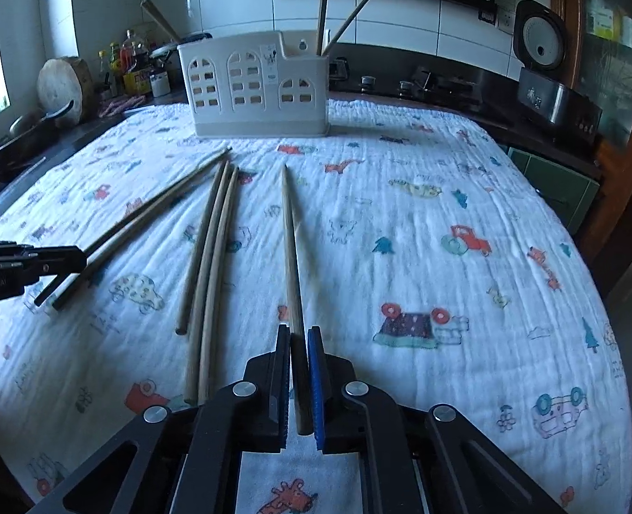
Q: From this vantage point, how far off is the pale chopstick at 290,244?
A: 18.6 cm
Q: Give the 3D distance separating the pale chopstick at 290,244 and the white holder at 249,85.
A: 24.2 cm
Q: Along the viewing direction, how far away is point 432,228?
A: 21.1 cm
